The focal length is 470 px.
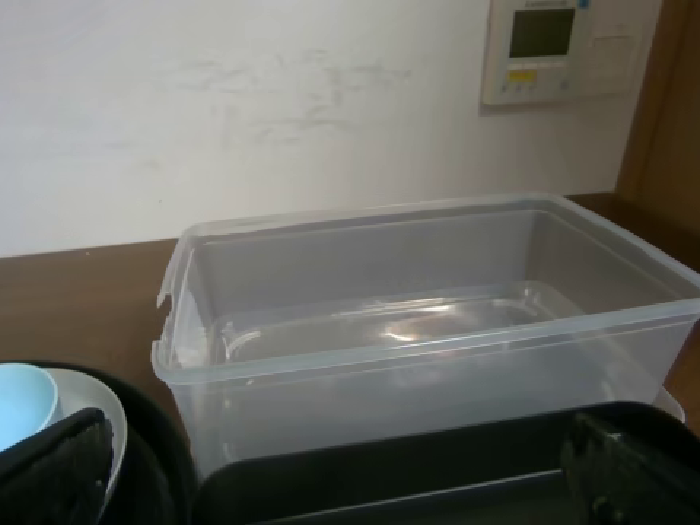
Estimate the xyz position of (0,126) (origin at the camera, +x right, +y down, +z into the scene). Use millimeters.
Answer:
(-381, -149, 498)

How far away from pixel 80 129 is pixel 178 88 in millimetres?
119

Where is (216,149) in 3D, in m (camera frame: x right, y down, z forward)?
(-0.161, -0.136, 0.564)

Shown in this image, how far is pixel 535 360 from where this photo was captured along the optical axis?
25.7cm

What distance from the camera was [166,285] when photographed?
29.0 centimetres

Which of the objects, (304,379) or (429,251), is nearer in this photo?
(304,379)

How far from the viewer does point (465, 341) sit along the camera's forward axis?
23.7 centimetres

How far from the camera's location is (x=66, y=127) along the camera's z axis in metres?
0.514

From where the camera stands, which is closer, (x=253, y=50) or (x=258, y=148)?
(x=253, y=50)

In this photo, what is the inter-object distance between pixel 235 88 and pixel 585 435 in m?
0.536

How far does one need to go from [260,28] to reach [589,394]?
475 mm

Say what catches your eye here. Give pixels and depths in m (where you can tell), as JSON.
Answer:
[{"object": "white control panel", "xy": [569, 47], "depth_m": 0.606}, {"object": "clear tub", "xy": [426, 315]}]

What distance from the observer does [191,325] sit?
0.307 meters

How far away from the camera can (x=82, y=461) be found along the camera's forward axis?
0.083 meters

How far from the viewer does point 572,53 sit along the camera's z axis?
61.1 cm

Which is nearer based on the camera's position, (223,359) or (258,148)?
(223,359)

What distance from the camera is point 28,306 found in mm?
463

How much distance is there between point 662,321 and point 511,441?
0.106 m
